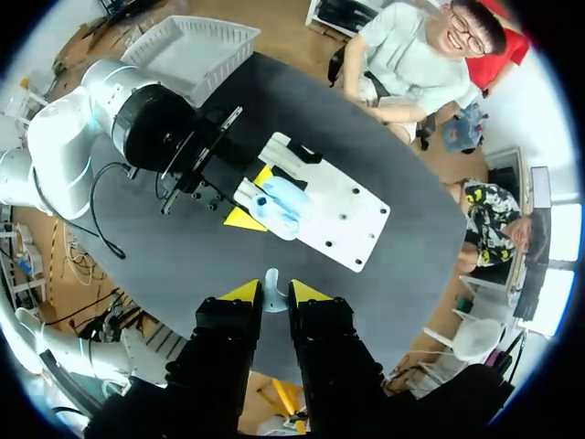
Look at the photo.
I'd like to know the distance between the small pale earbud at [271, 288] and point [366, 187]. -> 14.0 inches
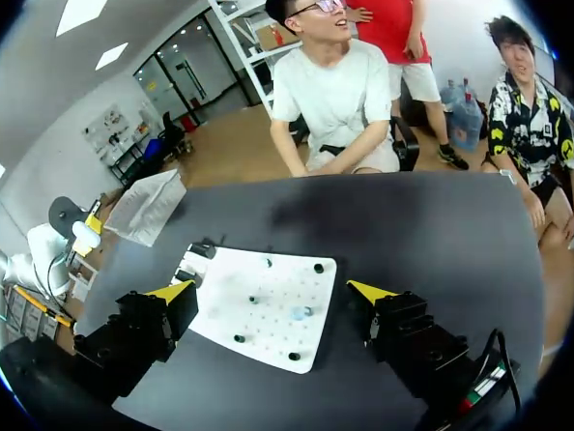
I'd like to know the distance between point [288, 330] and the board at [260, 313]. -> 1.9 inches
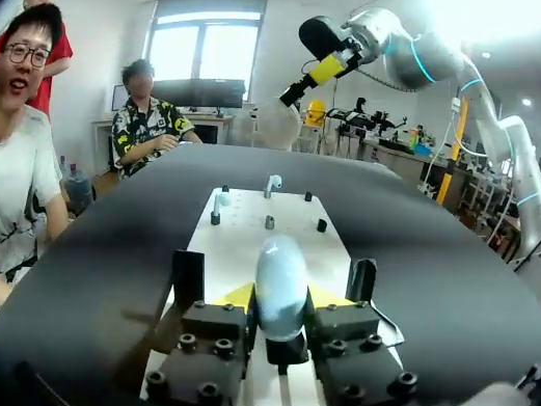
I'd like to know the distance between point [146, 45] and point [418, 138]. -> 144.8 inches
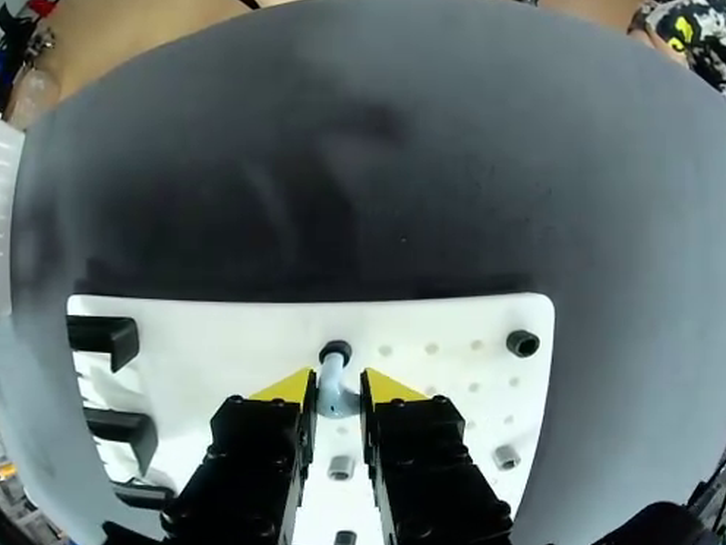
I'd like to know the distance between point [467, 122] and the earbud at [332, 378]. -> 5.1 inches
